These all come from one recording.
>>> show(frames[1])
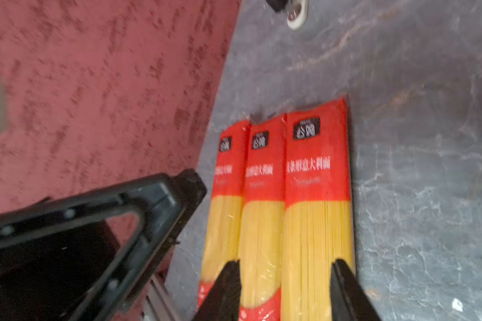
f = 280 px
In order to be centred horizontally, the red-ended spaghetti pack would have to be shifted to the left.
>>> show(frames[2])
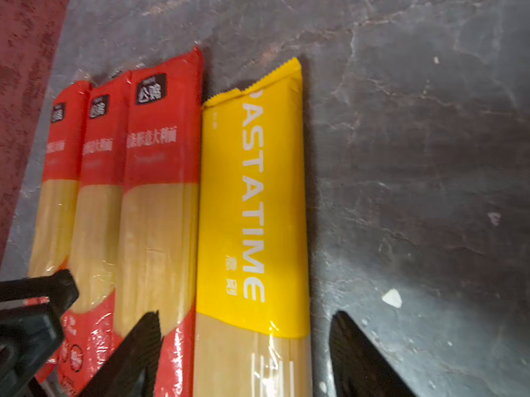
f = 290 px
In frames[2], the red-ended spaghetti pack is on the left.
